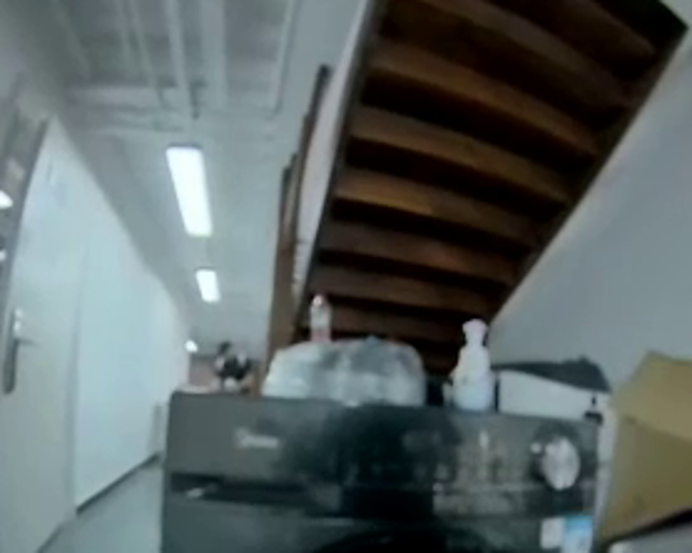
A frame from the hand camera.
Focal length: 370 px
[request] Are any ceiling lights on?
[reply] Yes, they are lit.
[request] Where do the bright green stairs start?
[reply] The stairs are brown, not green; their base is hidden behind the machine.
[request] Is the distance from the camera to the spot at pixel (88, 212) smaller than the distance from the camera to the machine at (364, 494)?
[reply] no
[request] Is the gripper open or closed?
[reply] Can't tell; no gripper is clearly visible.
